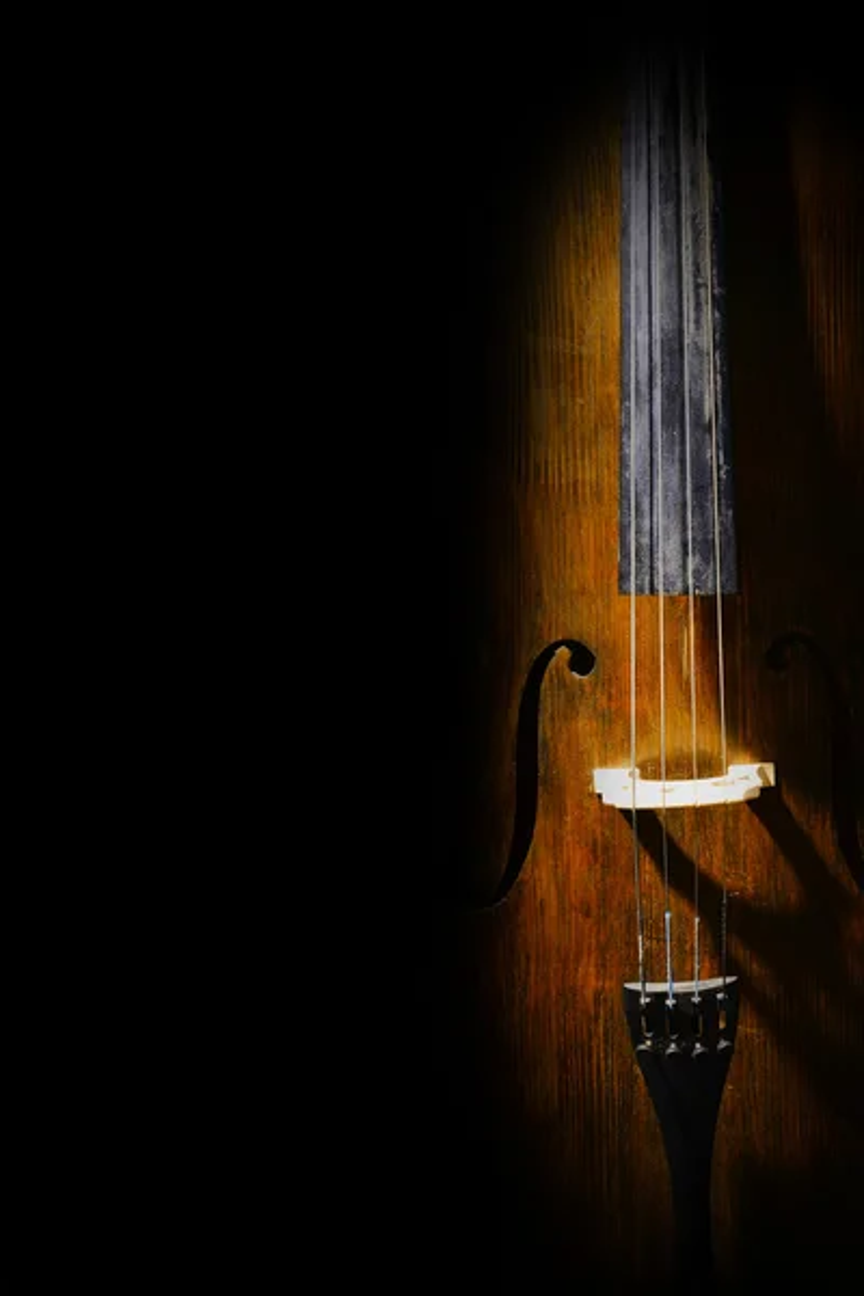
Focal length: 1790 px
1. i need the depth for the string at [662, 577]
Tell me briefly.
From the lens, the string at [662, 577] is about 94.3 cm away.
